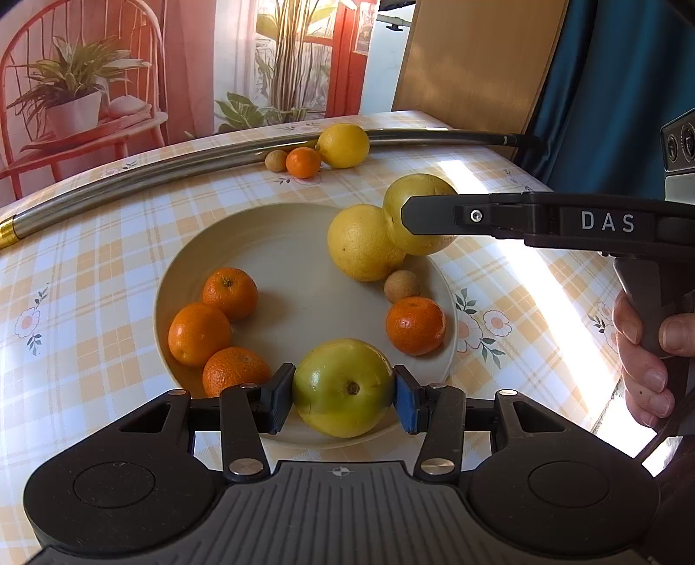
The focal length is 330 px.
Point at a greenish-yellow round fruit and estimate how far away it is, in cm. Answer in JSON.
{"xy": [342, 386], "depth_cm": 12.4}
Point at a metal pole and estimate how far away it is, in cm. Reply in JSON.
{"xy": [130, 185], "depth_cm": 28.1}
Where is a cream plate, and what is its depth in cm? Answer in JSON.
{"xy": [295, 260], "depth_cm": 25.1}
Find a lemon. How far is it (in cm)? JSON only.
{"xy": [342, 145], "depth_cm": 33.8}
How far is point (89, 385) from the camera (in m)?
0.159
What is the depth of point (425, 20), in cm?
49.5
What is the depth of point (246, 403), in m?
0.092
